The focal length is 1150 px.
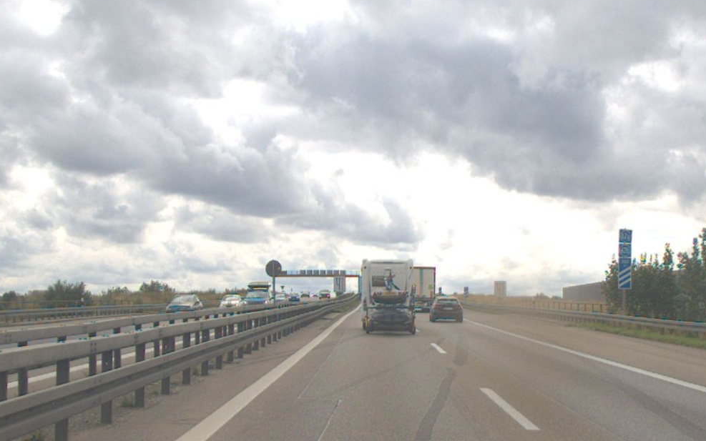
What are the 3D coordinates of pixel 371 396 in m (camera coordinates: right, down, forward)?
(0.29, 2.54, 17.35)

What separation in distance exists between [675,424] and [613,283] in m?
52.6

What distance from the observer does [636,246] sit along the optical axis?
189 feet

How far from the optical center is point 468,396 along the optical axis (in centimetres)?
1734

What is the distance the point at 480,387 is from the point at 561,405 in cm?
294

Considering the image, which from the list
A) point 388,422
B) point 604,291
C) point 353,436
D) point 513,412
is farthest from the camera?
point 604,291

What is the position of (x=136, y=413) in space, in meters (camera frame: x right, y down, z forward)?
(-2.74, 2.34, 14.65)

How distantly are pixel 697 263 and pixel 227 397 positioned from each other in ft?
156

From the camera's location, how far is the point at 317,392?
704 inches

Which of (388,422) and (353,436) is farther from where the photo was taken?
(388,422)

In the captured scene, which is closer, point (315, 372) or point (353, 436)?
point (353, 436)

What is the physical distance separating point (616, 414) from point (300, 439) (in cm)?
492

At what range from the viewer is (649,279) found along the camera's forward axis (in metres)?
65.0

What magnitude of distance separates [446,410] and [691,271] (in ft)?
159

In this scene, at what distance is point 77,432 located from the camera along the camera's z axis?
1279 centimetres

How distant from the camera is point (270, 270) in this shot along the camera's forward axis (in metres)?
54.0

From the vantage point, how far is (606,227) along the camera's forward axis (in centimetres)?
5795

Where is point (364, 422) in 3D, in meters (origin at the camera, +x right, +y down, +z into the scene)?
(0.14, 2.29, 13.61)

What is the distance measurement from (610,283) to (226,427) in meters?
54.7

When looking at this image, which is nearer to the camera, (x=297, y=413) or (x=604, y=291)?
(x=297, y=413)

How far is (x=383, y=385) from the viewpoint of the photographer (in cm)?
1917

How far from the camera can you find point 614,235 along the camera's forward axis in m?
57.8

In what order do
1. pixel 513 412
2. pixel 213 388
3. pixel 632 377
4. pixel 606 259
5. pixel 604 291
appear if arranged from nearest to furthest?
pixel 513 412 → pixel 213 388 → pixel 632 377 → pixel 606 259 → pixel 604 291
